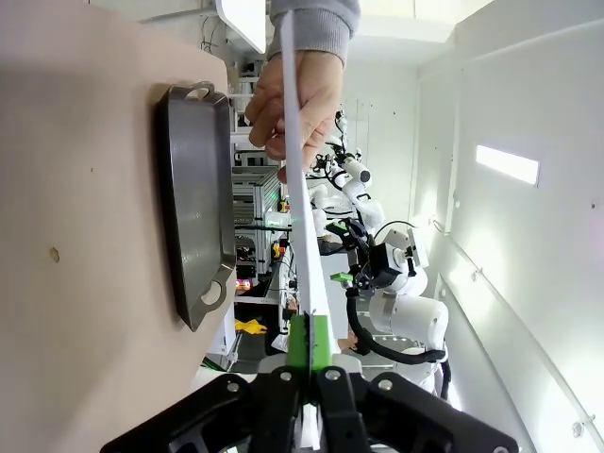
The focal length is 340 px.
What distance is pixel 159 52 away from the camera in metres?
0.411

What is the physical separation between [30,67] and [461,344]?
12.877 ft

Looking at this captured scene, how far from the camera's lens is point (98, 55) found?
28.1cm

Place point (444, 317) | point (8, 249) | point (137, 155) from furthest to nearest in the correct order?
point (444, 317)
point (137, 155)
point (8, 249)

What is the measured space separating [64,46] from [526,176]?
2.859 meters

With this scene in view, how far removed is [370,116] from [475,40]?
2.190 meters

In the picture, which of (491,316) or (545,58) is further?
(491,316)

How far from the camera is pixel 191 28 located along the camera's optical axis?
2.468 meters

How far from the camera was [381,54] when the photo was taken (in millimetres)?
4368

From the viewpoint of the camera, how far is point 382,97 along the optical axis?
4.780 metres

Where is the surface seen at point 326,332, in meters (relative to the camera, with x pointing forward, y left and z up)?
(0.125, -0.010, -0.040)

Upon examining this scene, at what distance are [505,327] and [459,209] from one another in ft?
5.092

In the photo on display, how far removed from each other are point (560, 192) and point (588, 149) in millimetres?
405

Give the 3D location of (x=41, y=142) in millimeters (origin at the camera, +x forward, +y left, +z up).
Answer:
(223, 219, 72)

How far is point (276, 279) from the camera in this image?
2.530 metres

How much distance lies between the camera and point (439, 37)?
362.9 centimetres

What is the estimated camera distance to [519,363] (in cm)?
216.9

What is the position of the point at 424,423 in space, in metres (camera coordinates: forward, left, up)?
(0.079, -0.035, -0.054)

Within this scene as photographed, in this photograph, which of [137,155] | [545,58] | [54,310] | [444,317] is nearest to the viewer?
[54,310]

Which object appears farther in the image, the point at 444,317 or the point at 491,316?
the point at 491,316

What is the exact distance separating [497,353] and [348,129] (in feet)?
12.211

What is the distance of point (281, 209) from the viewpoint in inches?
104.70

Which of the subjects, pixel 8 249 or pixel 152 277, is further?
pixel 152 277
